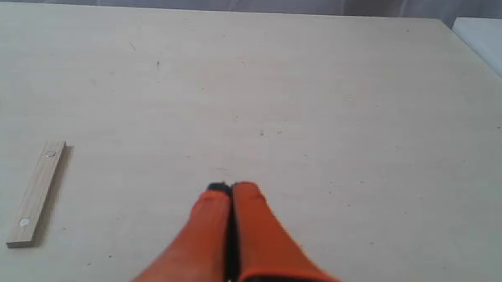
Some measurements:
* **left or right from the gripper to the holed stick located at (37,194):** Left
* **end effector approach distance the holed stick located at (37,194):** 19.5 centimeters
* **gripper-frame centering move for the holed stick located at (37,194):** 16.1 centimeters to the left, then 11.8 centimeters down
